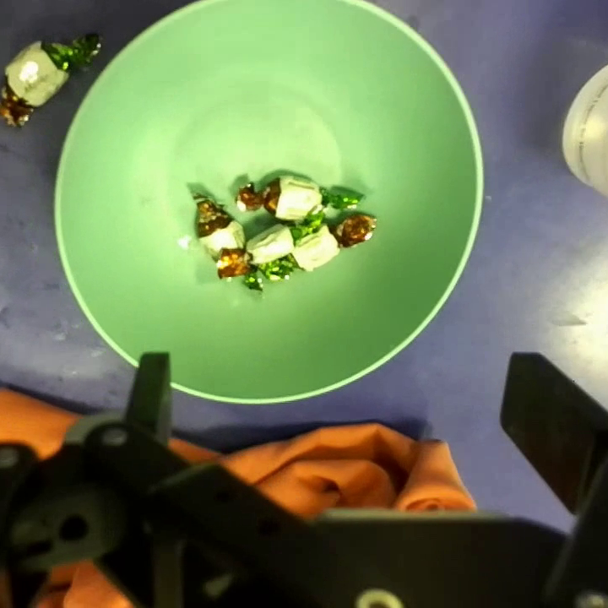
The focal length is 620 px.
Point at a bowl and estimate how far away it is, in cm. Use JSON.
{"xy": [265, 139], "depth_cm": 29.5}
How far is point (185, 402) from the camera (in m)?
0.36
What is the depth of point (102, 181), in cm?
26.7
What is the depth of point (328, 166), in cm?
30.5
